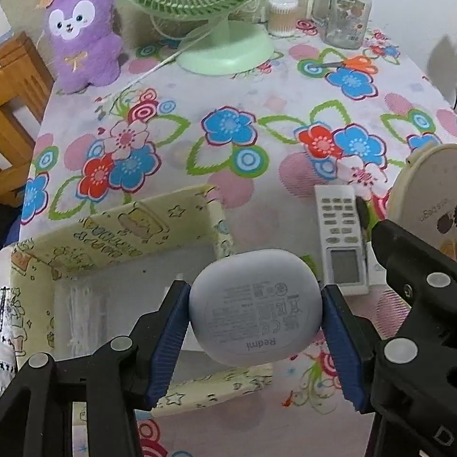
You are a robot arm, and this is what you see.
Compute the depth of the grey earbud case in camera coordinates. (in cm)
About 10.4 centimetres
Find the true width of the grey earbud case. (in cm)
About 5.1 centimetres
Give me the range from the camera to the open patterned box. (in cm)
About 22.8 centimetres
